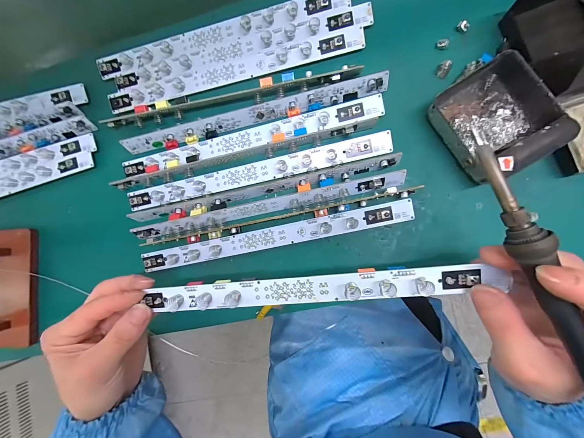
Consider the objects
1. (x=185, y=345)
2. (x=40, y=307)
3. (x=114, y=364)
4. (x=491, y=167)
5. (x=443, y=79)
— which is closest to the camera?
(x=491, y=167)

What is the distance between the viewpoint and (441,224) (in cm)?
25.0

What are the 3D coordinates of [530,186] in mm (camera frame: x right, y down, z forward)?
(225, -31, 241)

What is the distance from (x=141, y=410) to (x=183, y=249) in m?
0.149

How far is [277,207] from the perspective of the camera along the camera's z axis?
26.9cm

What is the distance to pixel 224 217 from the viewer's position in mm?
272

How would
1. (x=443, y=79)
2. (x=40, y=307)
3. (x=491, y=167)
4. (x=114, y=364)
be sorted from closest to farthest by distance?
(x=491, y=167)
(x=114, y=364)
(x=443, y=79)
(x=40, y=307)

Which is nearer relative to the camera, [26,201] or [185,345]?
[26,201]

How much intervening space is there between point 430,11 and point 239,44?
0.200 metres

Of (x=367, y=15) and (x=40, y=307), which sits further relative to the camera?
(x=40, y=307)

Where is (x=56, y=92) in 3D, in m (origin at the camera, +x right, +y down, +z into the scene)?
(-0.284, -0.153, 0.309)

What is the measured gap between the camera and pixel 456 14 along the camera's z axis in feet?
0.835

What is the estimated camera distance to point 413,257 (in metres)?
0.253

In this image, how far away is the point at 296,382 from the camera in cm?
36.0

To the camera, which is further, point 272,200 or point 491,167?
point 272,200

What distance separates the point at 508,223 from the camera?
153 millimetres

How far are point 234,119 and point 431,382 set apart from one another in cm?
42.2

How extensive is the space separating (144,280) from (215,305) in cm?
6.4

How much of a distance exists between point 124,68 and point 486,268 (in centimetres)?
40.7

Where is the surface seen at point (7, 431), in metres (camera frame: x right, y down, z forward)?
(-0.630, 0.470, 0.567)

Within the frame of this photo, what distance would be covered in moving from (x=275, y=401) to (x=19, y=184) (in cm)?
44.0

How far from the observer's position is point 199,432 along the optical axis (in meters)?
1.005

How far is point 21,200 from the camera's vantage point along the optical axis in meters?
0.321
